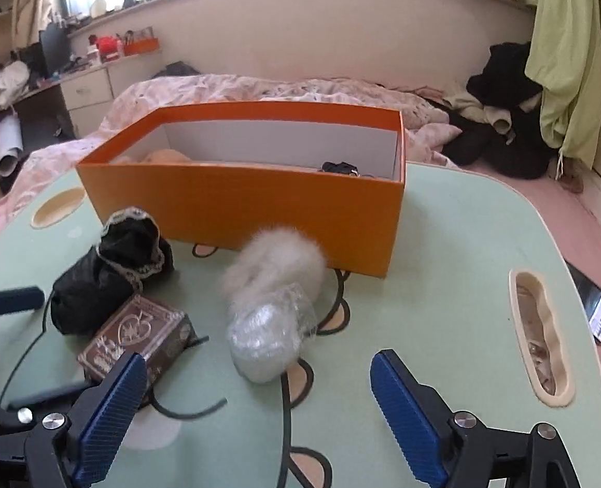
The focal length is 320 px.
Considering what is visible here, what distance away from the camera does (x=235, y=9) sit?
3.896ft

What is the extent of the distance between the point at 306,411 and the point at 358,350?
4.2 centimetres

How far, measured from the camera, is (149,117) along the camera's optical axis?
0.925 feet

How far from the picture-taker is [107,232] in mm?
155

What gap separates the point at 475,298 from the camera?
0.183 metres

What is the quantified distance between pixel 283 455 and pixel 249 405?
30 millimetres

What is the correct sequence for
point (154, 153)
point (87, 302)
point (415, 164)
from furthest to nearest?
point (415, 164) > point (154, 153) > point (87, 302)

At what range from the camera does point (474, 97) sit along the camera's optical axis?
3.485ft

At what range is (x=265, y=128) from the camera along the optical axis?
0.283 m

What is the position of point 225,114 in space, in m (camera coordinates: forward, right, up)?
(0.284, -0.068, 0.126)

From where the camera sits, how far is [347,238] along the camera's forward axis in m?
0.187

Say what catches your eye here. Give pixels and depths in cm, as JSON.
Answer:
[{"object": "fluffy ball", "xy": [273, 256], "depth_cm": 15.7}, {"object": "orange box", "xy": [258, 204], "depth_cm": 18.5}, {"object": "plastic wad", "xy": [266, 329], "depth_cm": 13.1}]

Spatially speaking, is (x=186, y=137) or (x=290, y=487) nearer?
(x=290, y=487)

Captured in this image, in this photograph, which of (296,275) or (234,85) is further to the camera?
(234,85)

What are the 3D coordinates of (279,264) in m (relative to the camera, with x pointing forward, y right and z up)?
(0.152, -0.010, -0.010)

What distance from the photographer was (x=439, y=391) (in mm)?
138

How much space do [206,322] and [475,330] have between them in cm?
15.8

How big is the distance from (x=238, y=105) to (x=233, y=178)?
13.9 cm
